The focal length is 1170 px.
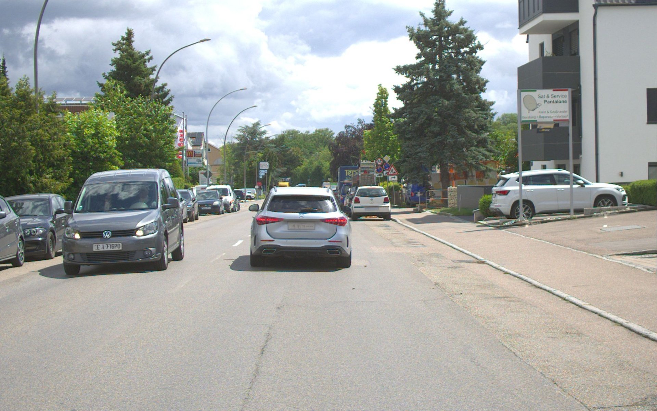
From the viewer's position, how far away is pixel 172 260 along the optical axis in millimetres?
20770

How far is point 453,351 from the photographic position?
1069 centimetres

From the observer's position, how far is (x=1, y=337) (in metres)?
11.7

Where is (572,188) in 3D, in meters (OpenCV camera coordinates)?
(7.77, -0.39, 37.05)

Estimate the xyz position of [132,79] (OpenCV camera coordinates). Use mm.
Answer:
(-12942, -8036, 78249)

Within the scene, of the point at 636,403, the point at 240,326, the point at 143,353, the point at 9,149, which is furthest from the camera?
the point at 9,149

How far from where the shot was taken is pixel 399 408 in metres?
8.16

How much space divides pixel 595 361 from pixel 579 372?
515mm

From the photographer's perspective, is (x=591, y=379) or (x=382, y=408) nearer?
(x=382, y=408)

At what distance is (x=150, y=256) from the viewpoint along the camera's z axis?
65.8ft

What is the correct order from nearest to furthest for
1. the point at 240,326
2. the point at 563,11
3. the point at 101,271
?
the point at 240,326 < the point at 101,271 < the point at 563,11

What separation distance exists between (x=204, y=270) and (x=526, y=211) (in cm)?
1909

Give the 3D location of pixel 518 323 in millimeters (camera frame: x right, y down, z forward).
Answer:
(2110, 1327, 12859)

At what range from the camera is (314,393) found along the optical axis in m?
8.66

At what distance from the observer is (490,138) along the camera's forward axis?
63.6 m

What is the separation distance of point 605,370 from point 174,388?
3.56 m

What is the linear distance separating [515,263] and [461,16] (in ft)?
151

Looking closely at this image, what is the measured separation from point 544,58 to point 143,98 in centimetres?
2425

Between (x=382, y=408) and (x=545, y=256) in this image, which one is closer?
(x=382, y=408)

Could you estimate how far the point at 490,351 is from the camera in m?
10.8

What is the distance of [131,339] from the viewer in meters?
11.2

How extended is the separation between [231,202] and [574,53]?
1013 inches

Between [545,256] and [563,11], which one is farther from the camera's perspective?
[563,11]
